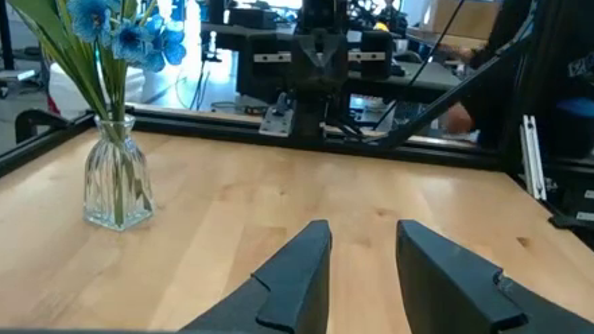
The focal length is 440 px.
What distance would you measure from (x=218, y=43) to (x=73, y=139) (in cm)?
76.2

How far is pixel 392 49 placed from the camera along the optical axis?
22.99 inches

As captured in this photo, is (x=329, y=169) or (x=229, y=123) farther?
(x=229, y=123)

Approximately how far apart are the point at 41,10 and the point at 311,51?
285 millimetres

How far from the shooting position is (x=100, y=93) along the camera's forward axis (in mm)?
438

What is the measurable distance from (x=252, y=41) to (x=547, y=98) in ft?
1.842

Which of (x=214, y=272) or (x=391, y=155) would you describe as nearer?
(x=214, y=272)

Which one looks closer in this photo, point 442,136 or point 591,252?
point 591,252

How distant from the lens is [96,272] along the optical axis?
15.47 inches

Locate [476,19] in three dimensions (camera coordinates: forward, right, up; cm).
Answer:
(244.3, 102.8, 84.5)

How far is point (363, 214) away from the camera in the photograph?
0.564 m

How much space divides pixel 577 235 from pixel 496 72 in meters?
0.304

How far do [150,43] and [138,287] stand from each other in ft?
0.665

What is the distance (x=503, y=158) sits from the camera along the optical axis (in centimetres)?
78.5

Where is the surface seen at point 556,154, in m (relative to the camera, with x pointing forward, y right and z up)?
(0.814, 0.505, 0.025)

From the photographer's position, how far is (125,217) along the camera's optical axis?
18.74 inches

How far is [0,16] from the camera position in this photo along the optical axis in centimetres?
461.9

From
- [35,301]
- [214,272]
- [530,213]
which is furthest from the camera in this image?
[530,213]

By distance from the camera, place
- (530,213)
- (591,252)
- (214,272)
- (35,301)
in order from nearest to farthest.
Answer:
(35,301)
(214,272)
(591,252)
(530,213)

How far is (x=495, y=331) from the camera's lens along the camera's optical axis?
56mm

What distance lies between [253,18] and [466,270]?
141.8 cm

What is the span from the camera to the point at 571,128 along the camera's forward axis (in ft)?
2.617

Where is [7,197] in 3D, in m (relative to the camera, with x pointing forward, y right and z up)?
(0.512, -0.329, -0.035)
